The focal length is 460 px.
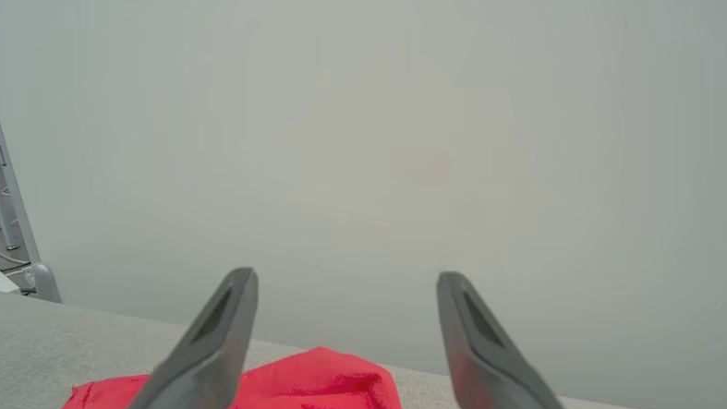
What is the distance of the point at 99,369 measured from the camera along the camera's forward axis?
1.106ft

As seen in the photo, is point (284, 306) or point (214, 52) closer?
point (214, 52)

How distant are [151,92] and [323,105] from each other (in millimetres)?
223

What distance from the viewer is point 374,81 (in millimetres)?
465

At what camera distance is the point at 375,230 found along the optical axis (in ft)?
1.707

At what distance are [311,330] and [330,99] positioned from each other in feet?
0.996

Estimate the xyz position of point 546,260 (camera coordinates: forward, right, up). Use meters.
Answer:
(0.477, 0.187, -0.059)

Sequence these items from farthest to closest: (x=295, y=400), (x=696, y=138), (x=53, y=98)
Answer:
(x=53, y=98) → (x=696, y=138) → (x=295, y=400)

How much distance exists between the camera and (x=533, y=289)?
19.33 inches

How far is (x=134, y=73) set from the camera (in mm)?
538

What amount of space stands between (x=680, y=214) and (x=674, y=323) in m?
0.117

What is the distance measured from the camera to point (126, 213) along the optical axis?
2.042 ft

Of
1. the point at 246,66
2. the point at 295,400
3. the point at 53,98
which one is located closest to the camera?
the point at 295,400

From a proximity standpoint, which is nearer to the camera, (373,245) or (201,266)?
(373,245)

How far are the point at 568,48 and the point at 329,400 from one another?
1.141ft

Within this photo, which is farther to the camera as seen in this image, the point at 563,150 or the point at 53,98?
the point at 53,98

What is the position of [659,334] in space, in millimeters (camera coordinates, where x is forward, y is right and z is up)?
(470, 300, -133)

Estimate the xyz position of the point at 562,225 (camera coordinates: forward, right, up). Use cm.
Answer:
(46.1, 19.4, -2.2)

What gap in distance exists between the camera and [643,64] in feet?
1.305

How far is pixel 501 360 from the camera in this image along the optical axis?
3.16 inches

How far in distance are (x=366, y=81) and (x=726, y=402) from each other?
1.640 feet

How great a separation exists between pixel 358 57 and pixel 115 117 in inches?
13.14

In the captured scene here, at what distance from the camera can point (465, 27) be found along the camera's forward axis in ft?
1.396
